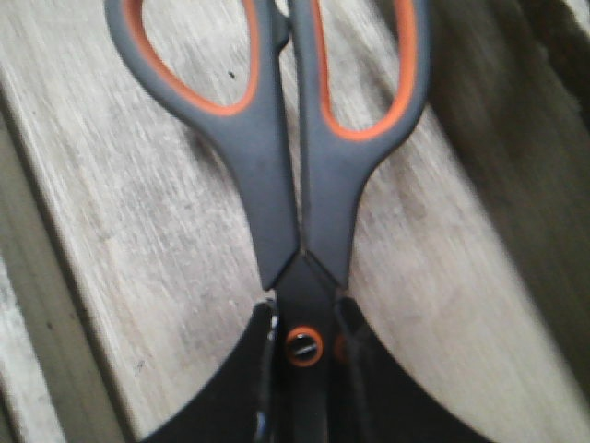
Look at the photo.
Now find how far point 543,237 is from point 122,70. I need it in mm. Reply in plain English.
The distance from point 122,70 to point 543,237 is 160 mm.

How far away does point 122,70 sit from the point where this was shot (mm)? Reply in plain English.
Relative to the camera, point 122,70 sits at a depth of 159 mm.

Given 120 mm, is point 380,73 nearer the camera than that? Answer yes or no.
no

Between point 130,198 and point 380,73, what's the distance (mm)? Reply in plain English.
Going straight from point 130,198 to point 380,73 covers 100 mm.

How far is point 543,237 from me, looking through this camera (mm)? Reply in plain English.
Point 543,237 is at a depth of 163 mm.

